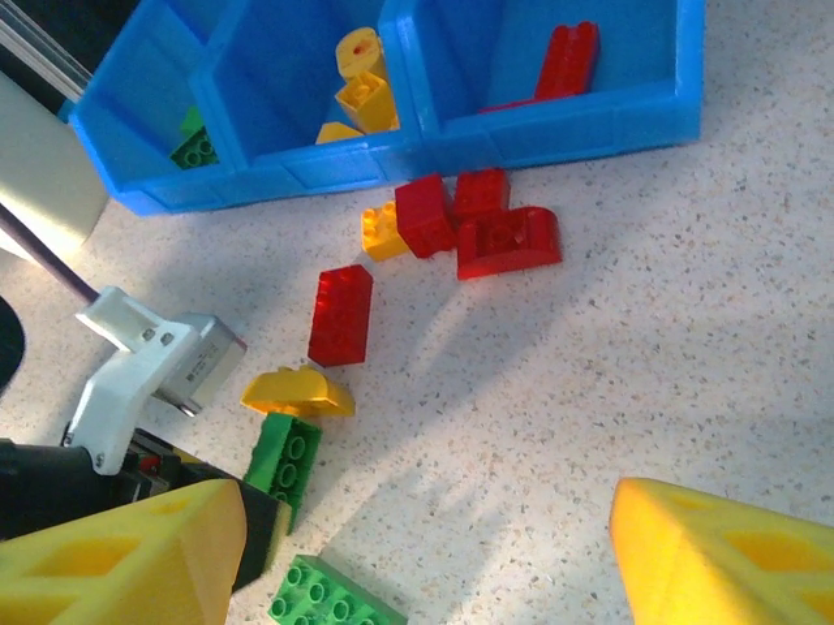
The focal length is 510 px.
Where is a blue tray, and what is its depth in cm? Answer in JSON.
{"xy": [250, 61], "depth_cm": 36.9}
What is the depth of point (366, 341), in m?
0.33
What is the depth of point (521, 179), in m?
0.34
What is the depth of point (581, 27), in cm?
34.7
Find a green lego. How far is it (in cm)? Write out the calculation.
Pixel: (284, 449)
Edge pixels: (252, 460), (308, 479)
Apparent size = √((308 - 252)² + (479 - 460)²) = 59 px
True size ≈ 3.4 cm
Distance = focal length · true size / apparent size = 510 · 3.4 / 59 = 29.4 cm
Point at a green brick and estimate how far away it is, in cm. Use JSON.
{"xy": [196, 152], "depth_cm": 47.2}
